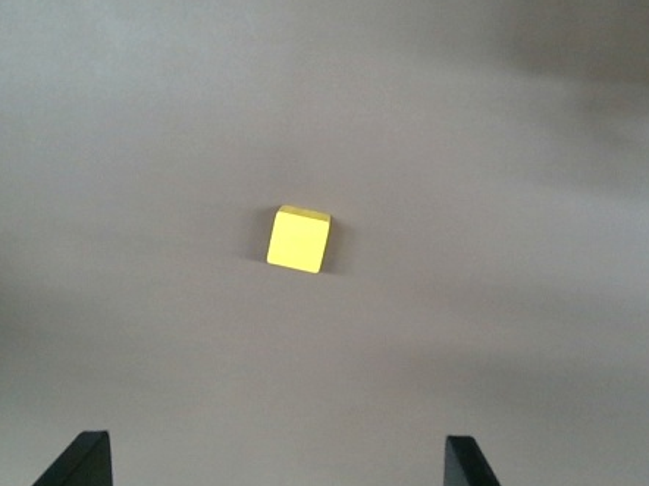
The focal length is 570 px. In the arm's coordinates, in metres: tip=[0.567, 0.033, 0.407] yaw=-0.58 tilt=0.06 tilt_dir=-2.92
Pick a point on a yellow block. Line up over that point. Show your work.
Yellow block: pixel (303, 229)
Where the gripper would land: (322, 245)
Gap right in the image ≈ -0.017 m
Gap up in the image ≈ 0.014 m
Image right, in the arm's axes = (cos(yaw), sin(yaw)) = (cos(-0.58), sin(-0.58)) = (0.836, -0.548)
Image up, in the arm's axes = (-sin(yaw), cos(yaw)) = (0.548, 0.836)
Move = gap right × image right + gap up × image up = -0.017 × (0.836, -0.548) + 0.014 × (0.548, 0.836) = (-0.007, 0.021) m
New position = tip + move = (0.567, 0.033) + (-0.007, 0.021) = (0.560, 0.054) m
Distance to move = √((-0.007)² + 0.021²) = 0.022 m
Lined up to begin with (within 0.02 m)? 0.022 ≥ 0.02, so no
